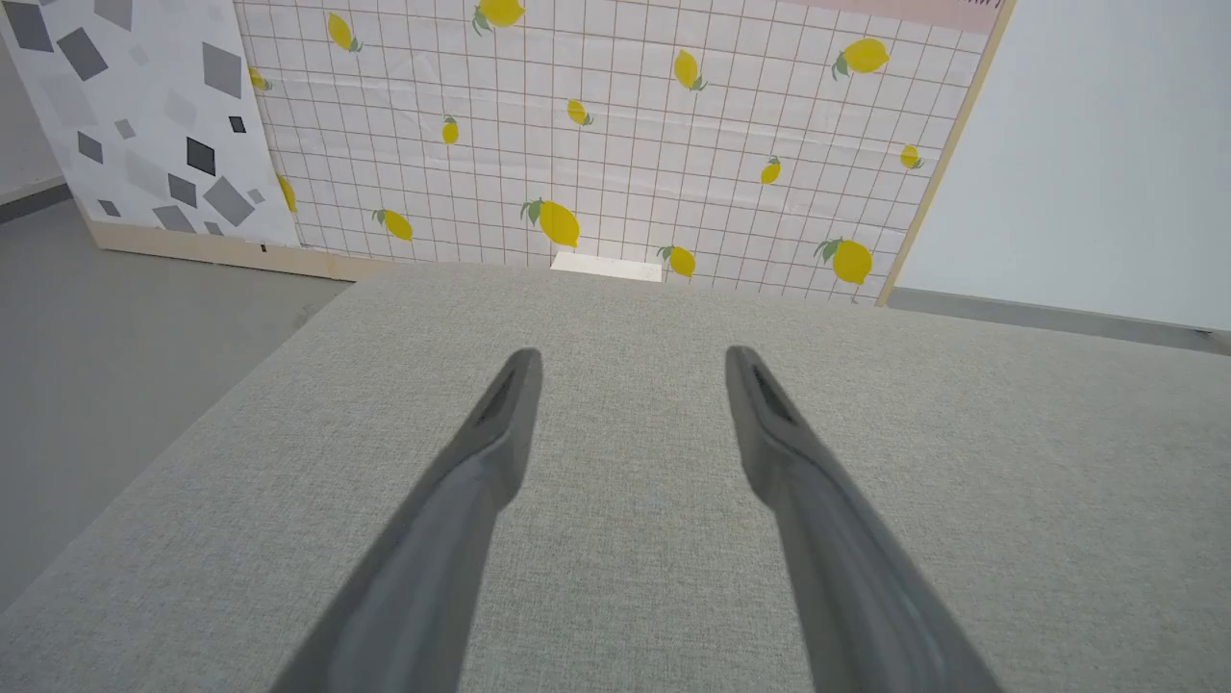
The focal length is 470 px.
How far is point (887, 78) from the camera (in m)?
0.744
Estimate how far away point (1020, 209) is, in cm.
99.8
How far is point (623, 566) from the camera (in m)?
0.209
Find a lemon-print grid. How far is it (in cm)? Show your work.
Position in the image: (651, 171)
Edge pixels: (261, 102), (934, 161)
Size in pixels = √((934 − 261)² + (161 − 102)²) = 676 px
Physical size ≈ 121.8 cm
Depth = focal length × physical size ÷ size in pixels = 470 × 121.8 ÷ 676 = 84.7 cm
